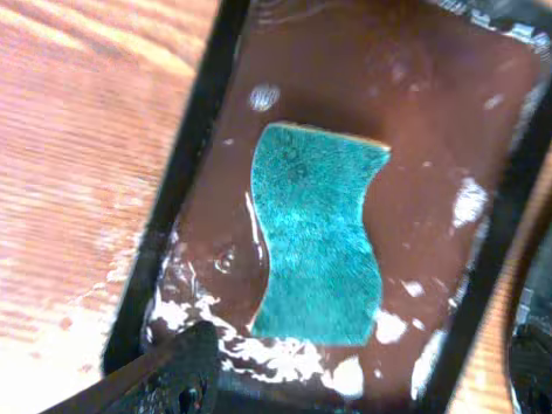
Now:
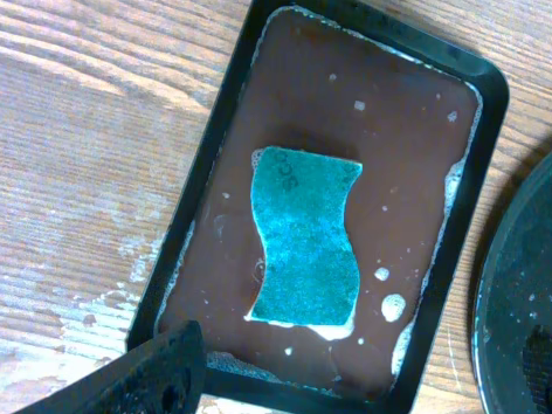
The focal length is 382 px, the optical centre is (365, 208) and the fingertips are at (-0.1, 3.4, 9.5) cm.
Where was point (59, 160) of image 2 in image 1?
[15, 135]
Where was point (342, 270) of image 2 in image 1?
[360, 277]
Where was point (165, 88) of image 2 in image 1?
[142, 43]
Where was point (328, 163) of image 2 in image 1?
[345, 147]
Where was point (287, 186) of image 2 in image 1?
[293, 176]
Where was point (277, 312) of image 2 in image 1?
[283, 327]
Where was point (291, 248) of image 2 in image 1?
[299, 251]
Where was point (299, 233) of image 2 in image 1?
[309, 234]
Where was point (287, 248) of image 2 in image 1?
[294, 251]
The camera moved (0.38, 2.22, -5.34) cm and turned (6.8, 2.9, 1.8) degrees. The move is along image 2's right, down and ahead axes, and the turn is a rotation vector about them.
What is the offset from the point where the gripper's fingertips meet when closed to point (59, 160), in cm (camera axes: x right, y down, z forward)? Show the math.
Same point in image 1: (15, 135)
Lens distortion: small
Corrected for the turn = (15, 135) rotated by (-6.8, -2.9, -1.8) degrees = (-18, 190)
Disparity in x = -18 - 59 = -77 px
Pixels from centre = -18 - 365 = -383 px
Depth = (focal length · move right - pixels from centre · move ahead) / disparity = (382 · 0.38 - (-383) · (-5.34)) / (-77) = (145.16 - 2045.22) / (-77) = -1900.06 / (-77) = 24.7 cm
Right of the camera ≈ -20.1 cm
Down from the camera ≈ -3.2 cm
From the fingertips = (right, down, depth) - fingertips = (-20.1, -3.2, 24.7) - (-0.1, 3.4, 9.5) = (-20.0, -6.6, 15.2) cm
Between the fingers? no
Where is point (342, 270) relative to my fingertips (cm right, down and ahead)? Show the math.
Same point in image 1: (360, 277)
Lens distortion: small
Corrected for the turn = (360, 277) rotated by (-6.8, -2.9, -1.8) degrees = (343, 326)
Disparity in y = 326 - 270 = 56 px
Pixels from centre = 326 - 208 = 118 px
Depth = (focal length · move down - pixels from centre · move ahead) / disparity = (382 · 2.22 - 118 · (-5.34)) / 56 = (848.04 - (-630.12)) / 56 = 1478.16 / 56 = 26.4 cm
Right of the camera = (x - centre x) · depth / focal length = (342 - 365) · 26.4 / 382 = -1.6 cm
Down from the camera = (y - centre y) · depth / focal length = (270 - 208) · 26.4 / 382 = 4.3 cm
From the fingertips = (right, down, depth) - fingertips = (-1.6, 4.3, 26.4) - (-0.1, 3.4, 9.5) = (-1.5, 0.9, 16.9) cm
Between the fingers? no
